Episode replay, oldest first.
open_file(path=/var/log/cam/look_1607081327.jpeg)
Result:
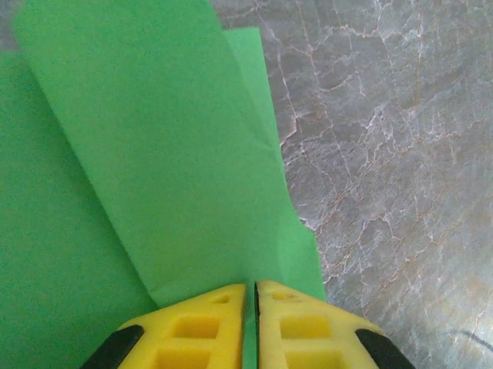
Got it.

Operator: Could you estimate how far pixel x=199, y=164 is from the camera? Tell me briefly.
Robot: 76 millimeters or so.
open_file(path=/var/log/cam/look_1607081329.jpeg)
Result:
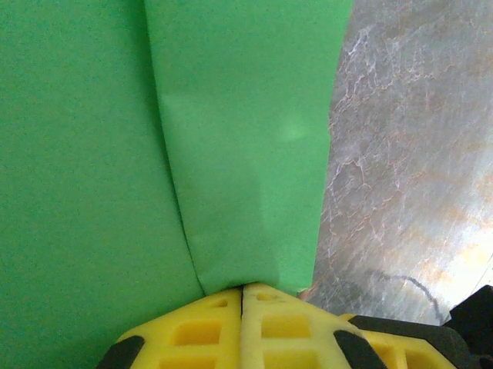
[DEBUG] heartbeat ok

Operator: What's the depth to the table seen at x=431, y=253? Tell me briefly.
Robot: Roughly 241 millimeters.
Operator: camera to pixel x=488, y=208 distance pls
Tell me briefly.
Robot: Looks like 377 millimeters.
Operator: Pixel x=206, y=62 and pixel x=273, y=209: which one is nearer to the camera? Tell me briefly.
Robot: Pixel x=206, y=62, I think.
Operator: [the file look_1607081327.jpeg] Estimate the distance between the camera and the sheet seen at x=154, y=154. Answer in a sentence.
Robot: Its depth is about 69 millimeters.
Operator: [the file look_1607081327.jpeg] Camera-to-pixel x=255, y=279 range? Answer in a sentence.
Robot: I'd estimate 94 millimeters.
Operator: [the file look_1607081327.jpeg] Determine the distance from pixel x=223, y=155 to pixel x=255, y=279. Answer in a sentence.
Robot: It comes to 41 millimeters.
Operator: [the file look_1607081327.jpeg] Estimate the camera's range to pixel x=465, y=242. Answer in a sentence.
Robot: The camera is 193 millimeters from pixel x=465, y=242.
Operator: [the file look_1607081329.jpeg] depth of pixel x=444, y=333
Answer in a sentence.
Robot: It's roughly 106 millimeters from the lens.
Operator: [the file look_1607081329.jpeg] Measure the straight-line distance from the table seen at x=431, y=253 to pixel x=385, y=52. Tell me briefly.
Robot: approx 188 millimeters
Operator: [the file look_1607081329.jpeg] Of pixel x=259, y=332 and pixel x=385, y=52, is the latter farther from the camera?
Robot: yes
